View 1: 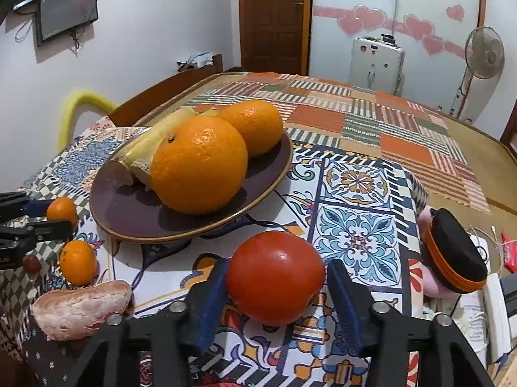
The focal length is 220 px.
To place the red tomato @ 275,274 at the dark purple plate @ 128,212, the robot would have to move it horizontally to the left in the image.
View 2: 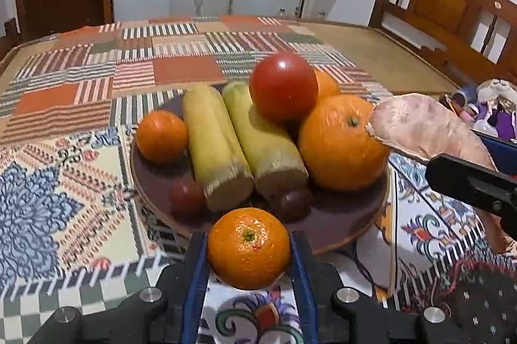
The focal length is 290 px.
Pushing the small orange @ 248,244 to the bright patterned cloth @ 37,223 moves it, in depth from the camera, farther
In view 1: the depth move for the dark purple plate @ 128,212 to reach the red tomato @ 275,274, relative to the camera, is closer
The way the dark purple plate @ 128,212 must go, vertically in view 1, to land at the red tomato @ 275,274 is down.
